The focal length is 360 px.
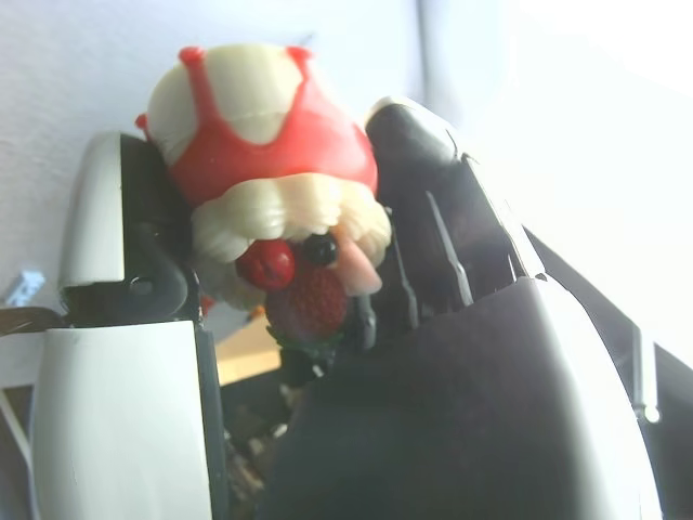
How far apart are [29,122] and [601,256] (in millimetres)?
638

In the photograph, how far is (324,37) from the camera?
31.5 cm

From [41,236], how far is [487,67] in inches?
17.74

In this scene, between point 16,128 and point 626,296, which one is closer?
point 16,128

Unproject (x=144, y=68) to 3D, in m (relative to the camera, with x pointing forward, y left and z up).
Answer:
(0.237, 0.152, 0.140)

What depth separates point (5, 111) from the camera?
201 millimetres

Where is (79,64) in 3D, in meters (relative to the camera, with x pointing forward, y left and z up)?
(0.209, 0.175, 0.128)

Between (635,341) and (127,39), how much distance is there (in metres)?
0.677

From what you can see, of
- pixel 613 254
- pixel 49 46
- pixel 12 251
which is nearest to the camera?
pixel 49 46

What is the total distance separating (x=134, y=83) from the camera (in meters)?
0.240

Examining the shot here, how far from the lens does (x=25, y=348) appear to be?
357 mm

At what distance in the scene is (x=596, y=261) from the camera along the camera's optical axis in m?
0.543

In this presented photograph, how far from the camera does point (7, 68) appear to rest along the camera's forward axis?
187 millimetres

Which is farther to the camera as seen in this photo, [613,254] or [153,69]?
[613,254]

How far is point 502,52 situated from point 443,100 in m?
0.126

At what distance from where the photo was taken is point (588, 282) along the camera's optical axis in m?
0.581

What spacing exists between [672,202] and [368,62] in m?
0.368

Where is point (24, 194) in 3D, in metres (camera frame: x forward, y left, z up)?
(0.245, 0.244, 0.058)

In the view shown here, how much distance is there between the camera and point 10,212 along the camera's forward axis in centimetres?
24.7

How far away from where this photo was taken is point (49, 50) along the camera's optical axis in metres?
0.194

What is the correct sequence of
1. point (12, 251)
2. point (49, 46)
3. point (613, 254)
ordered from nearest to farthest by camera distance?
point (49, 46)
point (12, 251)
point (613, 254)

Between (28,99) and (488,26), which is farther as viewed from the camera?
(488,26)

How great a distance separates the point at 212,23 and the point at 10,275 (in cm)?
25.8
